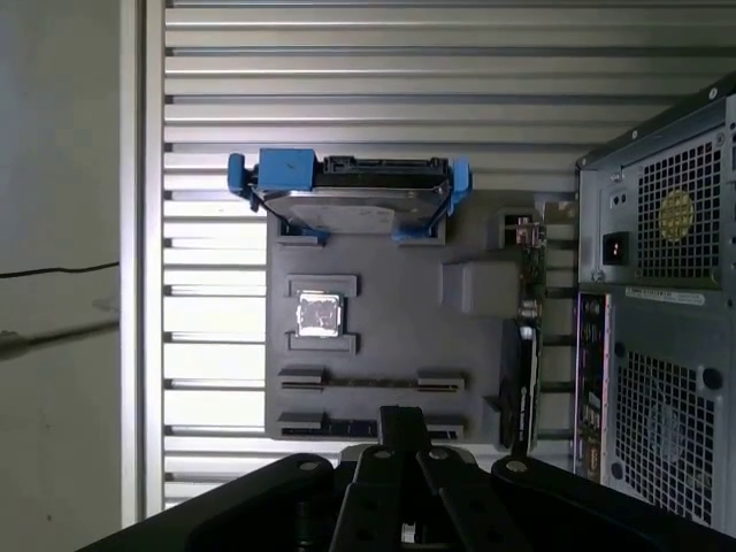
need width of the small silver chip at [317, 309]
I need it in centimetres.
3.6 centimetres wide.

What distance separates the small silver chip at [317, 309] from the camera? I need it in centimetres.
That's 35.6 centimetres.

